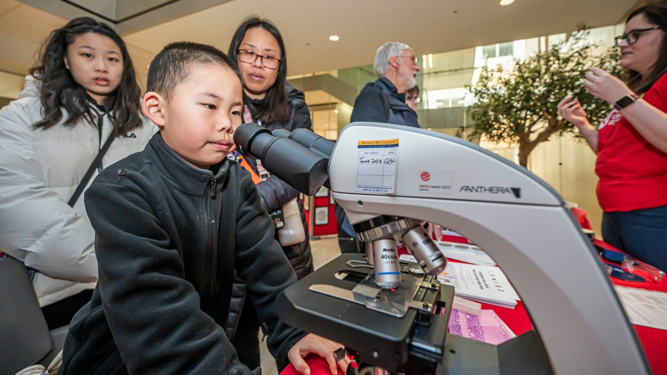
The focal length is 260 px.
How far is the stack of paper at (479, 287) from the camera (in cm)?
75.9
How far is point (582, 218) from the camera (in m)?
1.258
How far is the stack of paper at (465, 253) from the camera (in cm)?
107.7
